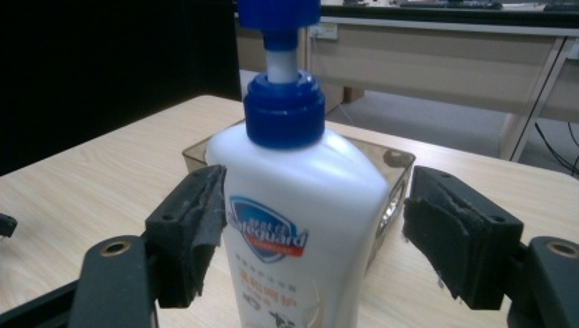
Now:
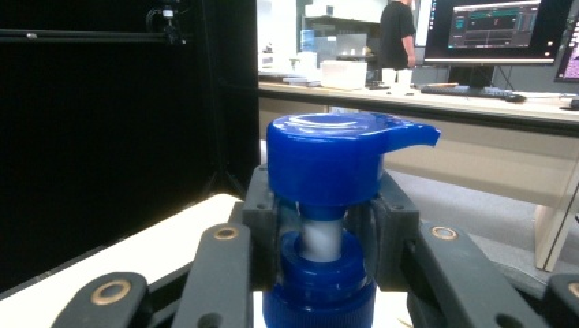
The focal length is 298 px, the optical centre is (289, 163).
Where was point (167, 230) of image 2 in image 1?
[153, 122]
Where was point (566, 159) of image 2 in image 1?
[533, 64]
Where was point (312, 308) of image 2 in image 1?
moved
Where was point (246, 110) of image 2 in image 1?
[221, 29]
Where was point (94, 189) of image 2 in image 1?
[71, 115]
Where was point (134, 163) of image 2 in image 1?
[109, 89]
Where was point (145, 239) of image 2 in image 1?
[133, 130]
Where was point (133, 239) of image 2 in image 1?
[120, 131]
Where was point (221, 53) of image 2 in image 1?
out of view
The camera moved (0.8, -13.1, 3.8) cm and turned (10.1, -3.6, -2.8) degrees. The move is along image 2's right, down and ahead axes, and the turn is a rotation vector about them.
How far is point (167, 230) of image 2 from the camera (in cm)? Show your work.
Same point in image 1: (153, 122)
Lens distortion: small
Without the rotation = (153, 122) rotated by (-10.1, 3.6, 2.8) degrees = (177, 169)
Disparity in y = 169 - 230 = -61 px
Pixels from centre = 169 - 163 = 6 px
Depth = (focal length * move down - pixels from centre * move ahead) / disparity = (298 * (-13.1) - 6 * 3.8) / (-61) = (-3903.8 - 22.8) / (-61) = -3926.6 / (-61) = 64.4 cm
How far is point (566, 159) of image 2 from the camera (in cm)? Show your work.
Same point in image 1: (533, 64)
Lens distortion: small
Without the rotation = (533, 64) rotated by (-10.1, 3.6, 2.8) degrees = (559, 128)
Disparity in y = 128 - 159 = -31 px
Pixels from centre = 128 - 163 = -35 px
Depth = (focal length * move down - pixels from centre * move ahead) / disparity = (298 * (-13.1) - (-35) * 3.8) / (-31) = (-3903.8 - (-133)) / (-31) = -3770.8 / (-31) = 121.6 cm
